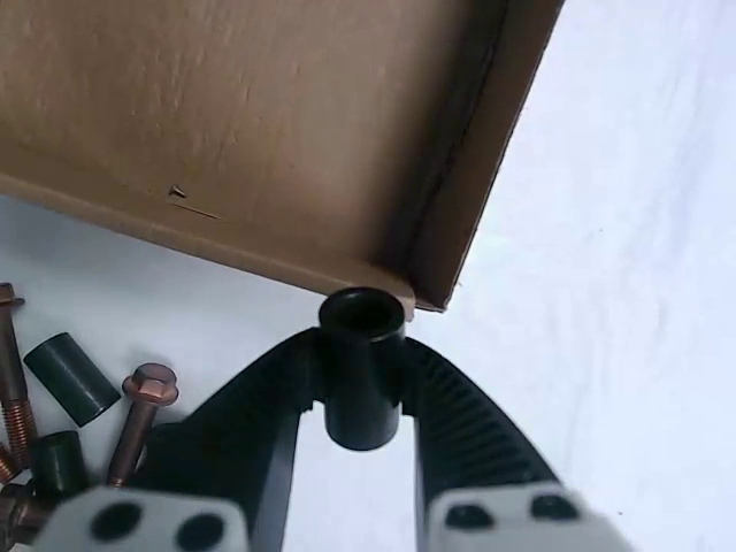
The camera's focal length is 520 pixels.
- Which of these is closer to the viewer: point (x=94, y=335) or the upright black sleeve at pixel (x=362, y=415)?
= upright black sleeve at pixel (x=362, y=415)
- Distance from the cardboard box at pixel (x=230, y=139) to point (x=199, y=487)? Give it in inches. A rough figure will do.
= 5
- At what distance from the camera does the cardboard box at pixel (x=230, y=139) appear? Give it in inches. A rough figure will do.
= 7
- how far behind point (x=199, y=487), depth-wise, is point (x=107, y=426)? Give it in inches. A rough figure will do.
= 5
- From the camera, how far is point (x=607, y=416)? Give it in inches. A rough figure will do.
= 8
